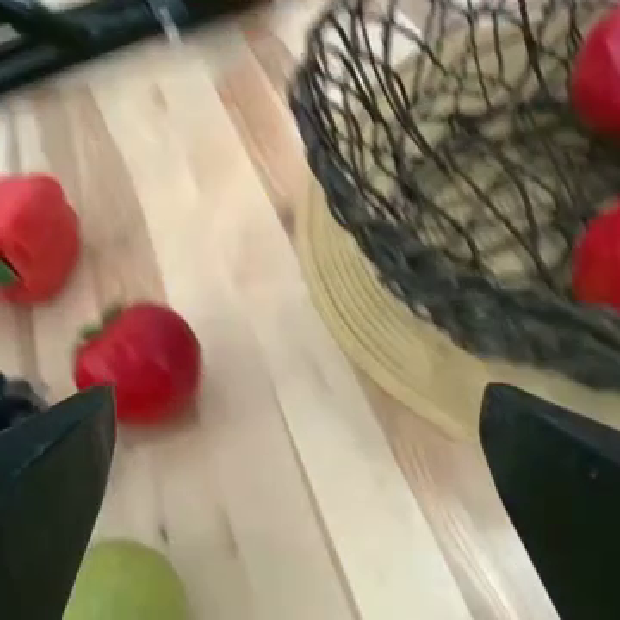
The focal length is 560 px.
The gap between the jaw tips and the basket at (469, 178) is about 11.9 in.
Projected onto the approach axis, the distance from the fingertips to the red pepper at (9, 233) comes to 9.4 in.
To center on the red pepper at (9, 233), the arm must translate left.
